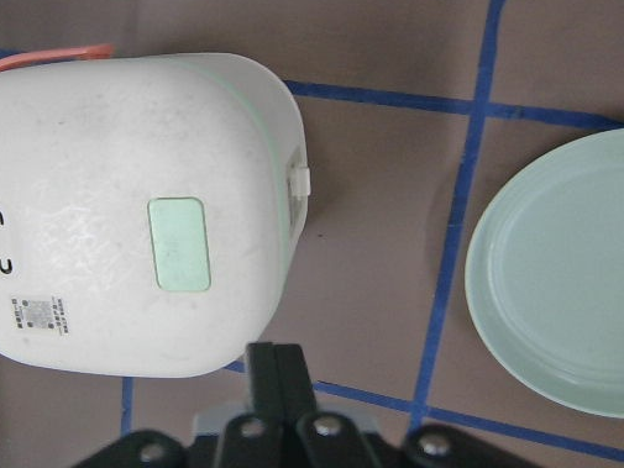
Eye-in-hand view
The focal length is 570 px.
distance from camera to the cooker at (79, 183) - 265 mm.
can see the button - 1.
